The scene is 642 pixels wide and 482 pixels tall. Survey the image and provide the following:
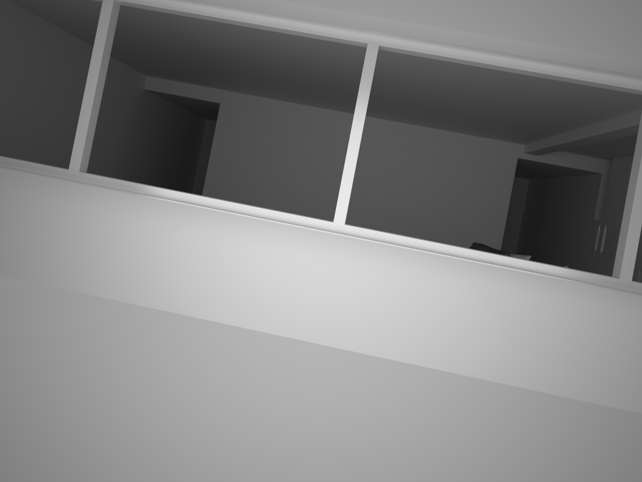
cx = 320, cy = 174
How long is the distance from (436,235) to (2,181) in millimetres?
6803

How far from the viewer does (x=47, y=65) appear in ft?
22.6

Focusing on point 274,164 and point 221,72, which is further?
point 274,164

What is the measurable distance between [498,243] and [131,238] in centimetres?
677

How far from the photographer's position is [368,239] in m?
3.72

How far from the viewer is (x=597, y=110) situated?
5.81 metres

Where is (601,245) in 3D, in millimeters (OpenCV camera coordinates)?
(4080, 1022, 8027)

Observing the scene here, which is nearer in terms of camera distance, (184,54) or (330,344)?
(330,344)

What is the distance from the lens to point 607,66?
4.05 meters

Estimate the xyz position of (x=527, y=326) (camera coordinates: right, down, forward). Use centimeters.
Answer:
(151, 110, 403)

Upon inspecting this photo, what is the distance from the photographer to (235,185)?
9.66m

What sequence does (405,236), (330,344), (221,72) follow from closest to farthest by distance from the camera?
1. (405,236)
2. (330,344)
3. (221,72)

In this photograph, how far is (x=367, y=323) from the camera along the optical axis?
4106mm

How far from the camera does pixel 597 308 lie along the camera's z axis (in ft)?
13.1

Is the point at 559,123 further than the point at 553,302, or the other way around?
the point at 559,123

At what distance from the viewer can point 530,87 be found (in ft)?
17.8

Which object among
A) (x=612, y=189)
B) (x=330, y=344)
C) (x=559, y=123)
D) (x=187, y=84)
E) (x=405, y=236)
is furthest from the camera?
(x=187, y=84)

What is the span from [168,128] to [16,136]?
486cm

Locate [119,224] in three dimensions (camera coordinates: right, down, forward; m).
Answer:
(-1.56, 0.38, 4.27)

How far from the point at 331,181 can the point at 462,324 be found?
5630mm

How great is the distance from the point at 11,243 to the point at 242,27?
8.94 ft

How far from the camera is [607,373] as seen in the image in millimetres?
3973

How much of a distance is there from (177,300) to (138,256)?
1.50 ft
